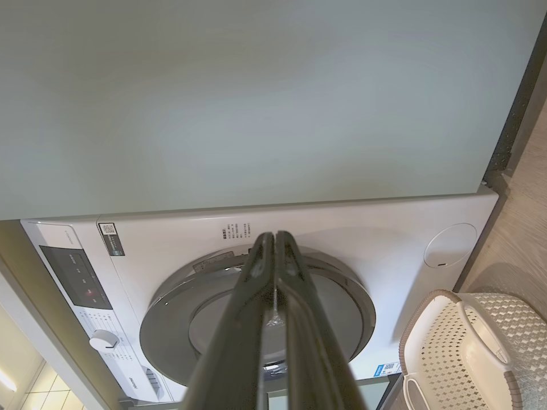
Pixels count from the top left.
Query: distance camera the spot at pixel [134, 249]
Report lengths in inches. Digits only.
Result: 17.6
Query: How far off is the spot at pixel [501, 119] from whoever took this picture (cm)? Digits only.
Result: 40.2
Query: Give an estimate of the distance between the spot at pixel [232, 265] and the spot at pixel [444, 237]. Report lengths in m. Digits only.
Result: 0.391
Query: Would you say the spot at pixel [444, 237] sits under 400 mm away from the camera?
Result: no
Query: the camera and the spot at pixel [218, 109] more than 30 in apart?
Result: no
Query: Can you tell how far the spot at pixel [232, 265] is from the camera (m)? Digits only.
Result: 0.436
